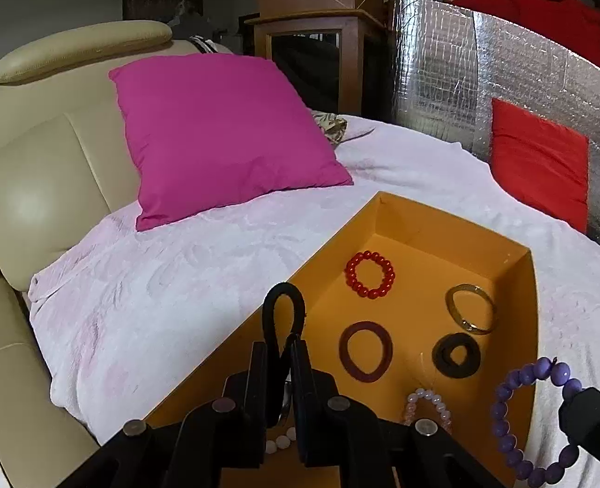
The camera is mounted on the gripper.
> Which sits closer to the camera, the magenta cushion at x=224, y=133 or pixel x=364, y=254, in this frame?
Pixel x=364, y=254.
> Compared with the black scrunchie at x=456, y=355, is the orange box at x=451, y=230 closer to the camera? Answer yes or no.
No.
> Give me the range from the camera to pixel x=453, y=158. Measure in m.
0.592 meters.
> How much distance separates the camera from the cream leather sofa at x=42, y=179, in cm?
32.1 centimeters.
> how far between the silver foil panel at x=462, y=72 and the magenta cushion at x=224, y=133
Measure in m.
0.898 meters.
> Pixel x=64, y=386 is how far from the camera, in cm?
19.1 centimeters.
